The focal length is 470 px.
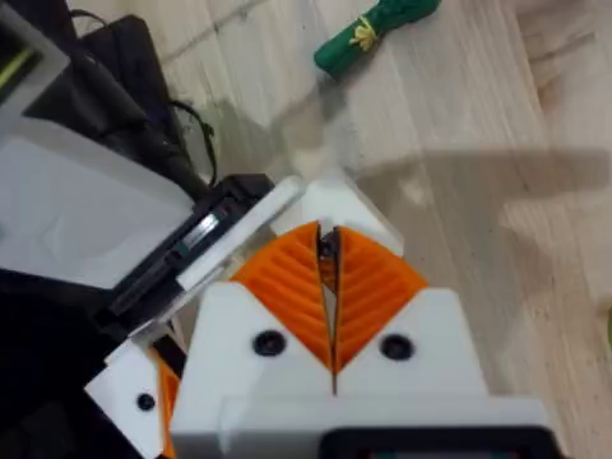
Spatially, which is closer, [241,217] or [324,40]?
[241,217]

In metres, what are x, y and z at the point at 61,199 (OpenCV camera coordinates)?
(-0.087, -0.011, 0.169)

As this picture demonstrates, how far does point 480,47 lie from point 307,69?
13.4 cm

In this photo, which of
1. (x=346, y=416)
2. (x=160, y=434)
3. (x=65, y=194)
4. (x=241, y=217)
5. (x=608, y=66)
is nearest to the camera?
(x=346, y=416)

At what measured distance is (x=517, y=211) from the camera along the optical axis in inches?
13.88

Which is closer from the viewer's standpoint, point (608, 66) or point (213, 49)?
point (608, 66)

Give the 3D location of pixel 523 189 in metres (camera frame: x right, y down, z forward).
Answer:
(0.166, -0.031, 0.349)

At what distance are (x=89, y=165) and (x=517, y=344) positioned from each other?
33.5 cm

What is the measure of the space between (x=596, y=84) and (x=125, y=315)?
1.130ft

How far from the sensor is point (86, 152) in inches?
6.74

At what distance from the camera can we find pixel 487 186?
35.6cm

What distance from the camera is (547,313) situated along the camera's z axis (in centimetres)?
35.7

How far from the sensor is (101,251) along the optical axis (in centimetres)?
19.6

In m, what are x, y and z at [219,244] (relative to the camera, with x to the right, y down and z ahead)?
(-0.038, 0.006, 0.208)

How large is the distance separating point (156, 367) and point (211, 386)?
12.6 centimetres

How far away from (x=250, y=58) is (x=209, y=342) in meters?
0.307

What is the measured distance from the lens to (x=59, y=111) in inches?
8.03

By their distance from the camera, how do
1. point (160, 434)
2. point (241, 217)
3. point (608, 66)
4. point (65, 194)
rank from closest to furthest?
point (65, 194)
point (241, 217)
point (160, 434)
point (608, 66)

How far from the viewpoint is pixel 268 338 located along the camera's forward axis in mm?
145

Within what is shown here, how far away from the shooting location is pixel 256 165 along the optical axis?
1.325 ft

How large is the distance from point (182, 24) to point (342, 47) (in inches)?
5.95

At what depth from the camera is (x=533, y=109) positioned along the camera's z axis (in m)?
0.340

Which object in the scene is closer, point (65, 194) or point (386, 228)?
point (65, 194)
